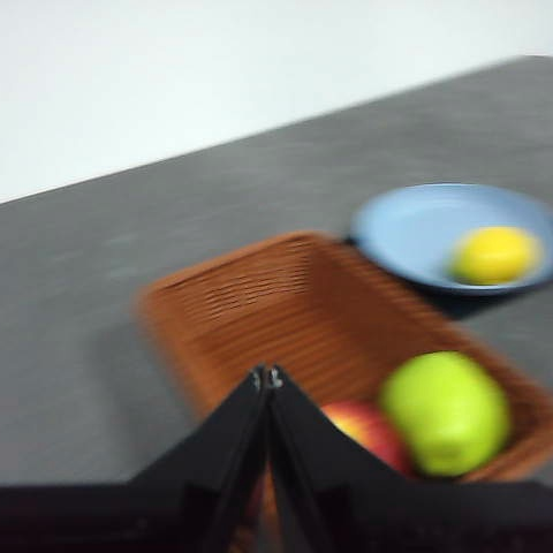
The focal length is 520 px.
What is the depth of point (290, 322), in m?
0.486
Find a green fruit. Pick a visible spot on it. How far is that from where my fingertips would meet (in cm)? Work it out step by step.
Where the fingertips would meet: pixel (266, 382), depth ≈ 13.3 cm
Green fruit: pixel (448, 409), depth ≈ 30.8 cm
Forward = object depth − fingertip depth = 30.8 − 13.3 = 17.5 cm
Right of the fingertips ≈ 10.7 cm
Down from the fingertips ≈ 5.1 cm
Straight-line distance = √(forward² + right² + down²) = √(17.5² + 10.7² + 5.1²) = 21.1 cm
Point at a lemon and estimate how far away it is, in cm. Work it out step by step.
Position in the image: (494, 254)
Edges: (496, 227), (496, 283)
Size in the image = 283 − 227 = 56 px
Actual size ≈ 5.5 cm
Distance = focal length × actual size ÷ size in the image = 520 × 5.5 ÷ 56 = 51.1 cm
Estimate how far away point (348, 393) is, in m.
0.413
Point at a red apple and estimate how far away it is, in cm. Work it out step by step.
Position in the image: (358, 419)
Edges: (336, 403), (408, 455)
Size in the image = √((408 − 336)² + (455 − 403)²) = 89 px
Actual size ≈ 5.2 cm
Distance = focal length × actual size ÷ size in the image = 520 × 5.2 ÷ 89 = 30.4 cm
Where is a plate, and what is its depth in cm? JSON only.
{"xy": [410, 229], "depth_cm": 59.7}
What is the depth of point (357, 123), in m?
0.873
